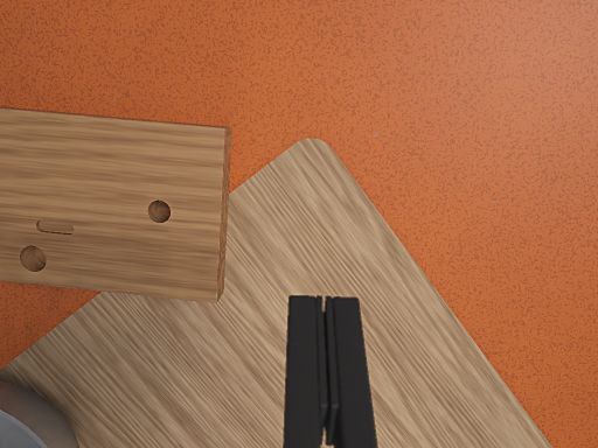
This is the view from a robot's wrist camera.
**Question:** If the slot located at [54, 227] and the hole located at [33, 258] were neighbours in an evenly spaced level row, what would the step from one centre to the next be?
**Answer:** 2.7cm

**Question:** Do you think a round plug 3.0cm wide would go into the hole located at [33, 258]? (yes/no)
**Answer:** no

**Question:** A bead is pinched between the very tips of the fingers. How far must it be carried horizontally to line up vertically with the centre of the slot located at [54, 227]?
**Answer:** 17.2cm

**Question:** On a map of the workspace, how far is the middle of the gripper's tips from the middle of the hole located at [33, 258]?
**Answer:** 19.1cm

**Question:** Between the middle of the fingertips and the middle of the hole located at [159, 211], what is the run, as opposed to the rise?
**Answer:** 10.3cm

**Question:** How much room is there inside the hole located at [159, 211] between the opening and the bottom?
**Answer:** 1.8cm

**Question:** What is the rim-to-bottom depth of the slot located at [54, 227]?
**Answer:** 0.3cm

